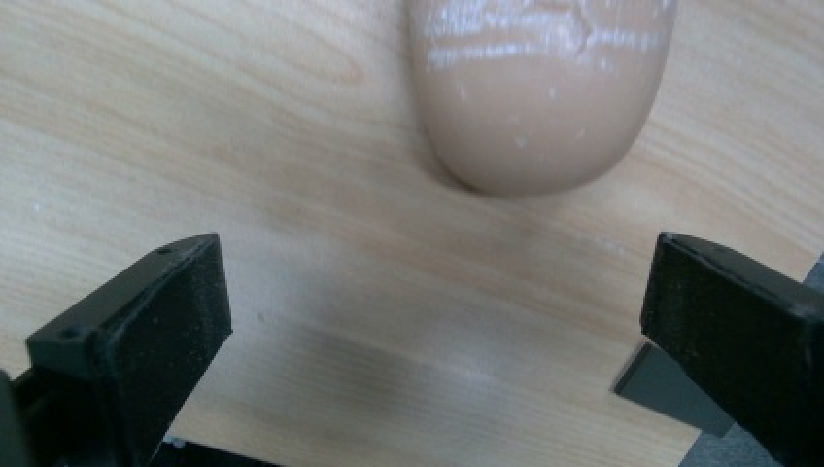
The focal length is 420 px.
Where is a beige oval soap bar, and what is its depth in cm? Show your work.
Pixel: (539, 71)
Opposite edges: (418, 97), (653, 97)
Span in pixels = 653 - 418 = 235 px
True span ≈ 5.1 cm
Depth = focal length · true span / span in pixels = 420 · 5.1 / 235 = 9.1 cm
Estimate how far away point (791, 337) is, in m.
0.058
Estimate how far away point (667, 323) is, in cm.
8.3
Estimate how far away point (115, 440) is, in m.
0.057
